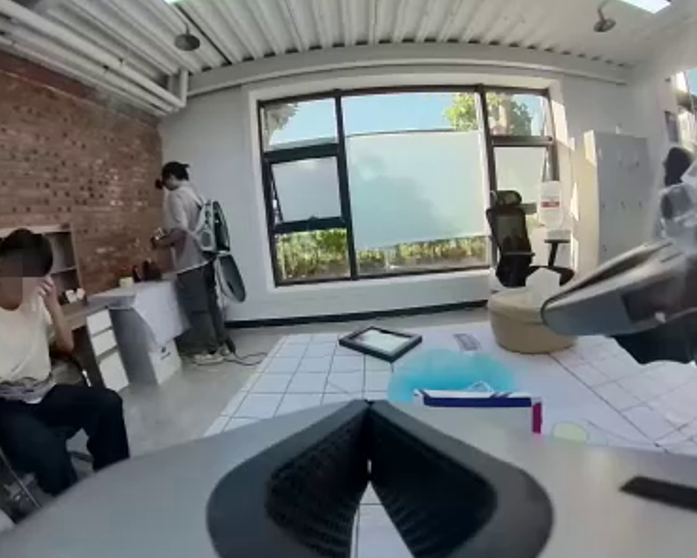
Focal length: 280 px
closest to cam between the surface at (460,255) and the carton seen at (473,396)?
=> the carton seen at (473,396)
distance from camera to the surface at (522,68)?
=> 2.39m
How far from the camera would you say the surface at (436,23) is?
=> 2.03m
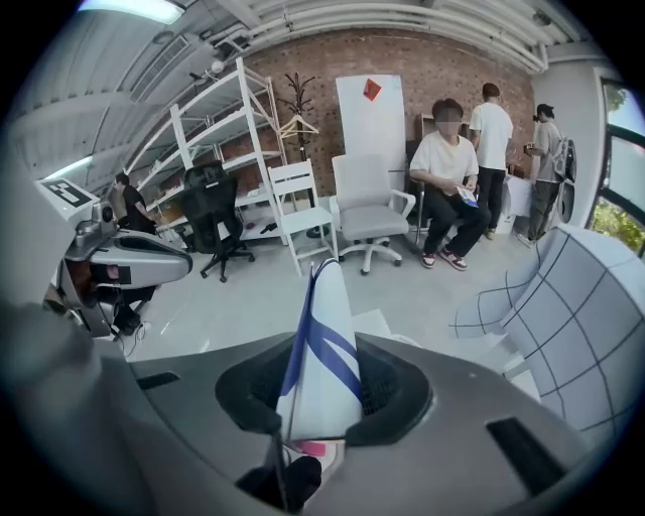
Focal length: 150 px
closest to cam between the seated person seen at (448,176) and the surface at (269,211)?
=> the seated person seen at (448,176)
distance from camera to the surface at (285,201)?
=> 2.05m
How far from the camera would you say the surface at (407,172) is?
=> 1.15m
